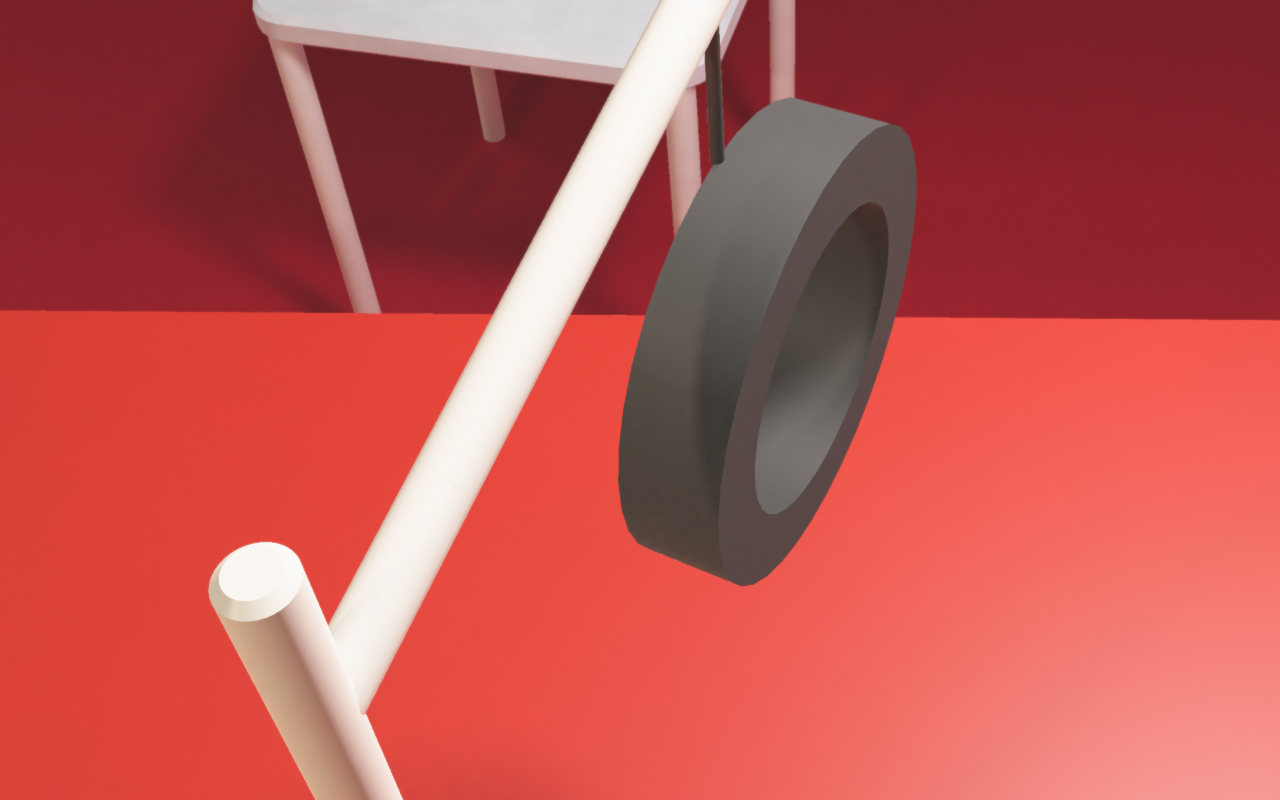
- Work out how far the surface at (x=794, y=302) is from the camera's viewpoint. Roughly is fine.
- Its depth is about 31 cm.
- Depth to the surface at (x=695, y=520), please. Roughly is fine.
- It's roughly 32 cm from the lens.
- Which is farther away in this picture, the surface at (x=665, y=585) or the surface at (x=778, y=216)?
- The surface at (x=665, y=585) is further away.
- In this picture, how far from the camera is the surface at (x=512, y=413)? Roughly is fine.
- It's roughly 25 cm from the lens.
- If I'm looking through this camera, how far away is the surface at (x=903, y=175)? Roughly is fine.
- Roughly 36 cm.
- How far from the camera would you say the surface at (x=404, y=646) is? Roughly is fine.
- I'd say 58 cm.
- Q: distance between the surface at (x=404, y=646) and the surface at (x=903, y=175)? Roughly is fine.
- They're about 31 cm apart.
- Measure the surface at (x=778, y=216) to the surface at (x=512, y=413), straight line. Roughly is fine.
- approx 8 cm
